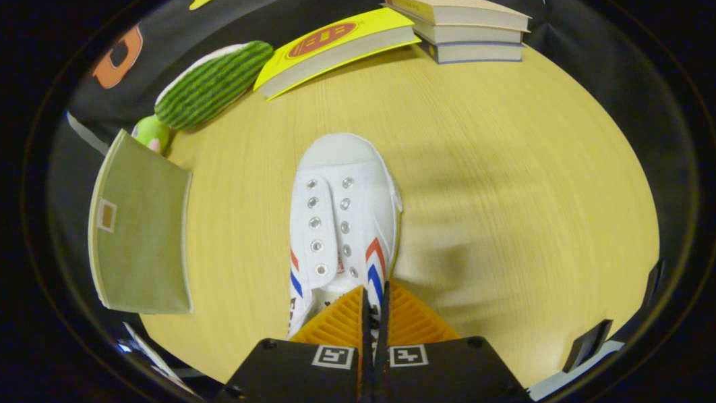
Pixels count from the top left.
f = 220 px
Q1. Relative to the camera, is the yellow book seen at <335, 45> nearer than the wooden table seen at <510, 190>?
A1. nope

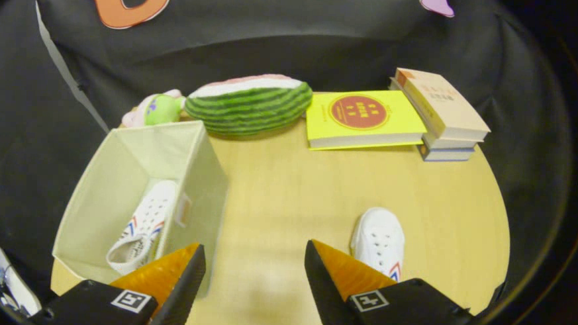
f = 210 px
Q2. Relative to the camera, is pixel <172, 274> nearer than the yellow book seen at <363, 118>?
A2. yep

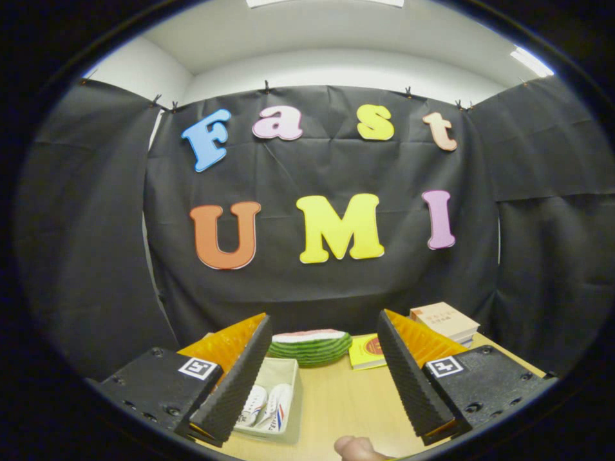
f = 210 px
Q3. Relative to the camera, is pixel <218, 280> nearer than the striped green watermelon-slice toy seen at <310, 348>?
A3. nope

